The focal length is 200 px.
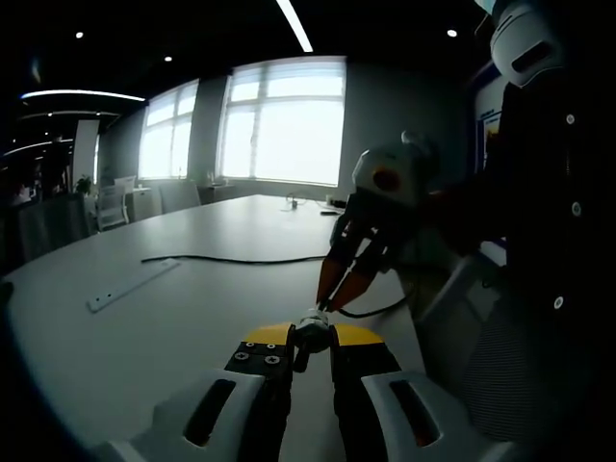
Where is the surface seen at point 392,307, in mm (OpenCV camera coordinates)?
(170, 155, 379)

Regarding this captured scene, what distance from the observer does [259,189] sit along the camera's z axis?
2637 mm

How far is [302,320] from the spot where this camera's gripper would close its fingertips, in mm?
10

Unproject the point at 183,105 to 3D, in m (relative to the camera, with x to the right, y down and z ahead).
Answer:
(-2.324, -2.329, 2.642)

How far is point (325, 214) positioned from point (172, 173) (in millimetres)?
3287

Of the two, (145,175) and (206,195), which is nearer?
(206,195)

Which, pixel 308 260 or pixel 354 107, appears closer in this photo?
pixel 308 260

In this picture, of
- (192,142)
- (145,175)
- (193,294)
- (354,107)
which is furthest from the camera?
(145,175)

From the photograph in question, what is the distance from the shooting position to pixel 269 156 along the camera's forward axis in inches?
100.35

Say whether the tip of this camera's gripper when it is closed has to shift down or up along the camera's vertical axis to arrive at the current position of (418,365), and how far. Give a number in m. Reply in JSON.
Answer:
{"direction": "down", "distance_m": 0.141}

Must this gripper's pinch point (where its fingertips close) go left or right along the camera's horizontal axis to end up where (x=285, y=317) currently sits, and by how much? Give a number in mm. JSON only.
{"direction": "left", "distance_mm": 48}

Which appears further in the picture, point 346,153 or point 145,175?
point 145,175

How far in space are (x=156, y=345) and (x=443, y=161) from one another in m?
2.687

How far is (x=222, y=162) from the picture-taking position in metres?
2.762

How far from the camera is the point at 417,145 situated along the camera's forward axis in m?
0.170

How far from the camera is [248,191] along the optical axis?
2.685 metres

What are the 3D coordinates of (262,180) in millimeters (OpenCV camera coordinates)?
(-640, -695, 2596)

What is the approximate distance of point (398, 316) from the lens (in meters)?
0.350

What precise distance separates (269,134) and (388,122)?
1.520 metres

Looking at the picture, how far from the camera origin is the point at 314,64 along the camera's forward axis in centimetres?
203.7

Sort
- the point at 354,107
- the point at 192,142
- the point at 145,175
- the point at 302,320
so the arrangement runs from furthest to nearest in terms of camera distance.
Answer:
the point at 145,175 > the point at 192,142 > the point at 354,107 > the point at 302,320

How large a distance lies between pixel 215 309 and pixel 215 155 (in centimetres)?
296.9

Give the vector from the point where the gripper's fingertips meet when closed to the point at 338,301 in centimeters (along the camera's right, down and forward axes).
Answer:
(2.3, 0.7, 7.0)

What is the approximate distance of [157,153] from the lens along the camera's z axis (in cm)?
304.8

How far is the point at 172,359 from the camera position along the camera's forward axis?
193 mm

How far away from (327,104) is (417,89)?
3.810ft

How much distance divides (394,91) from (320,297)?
261.5 centimetres
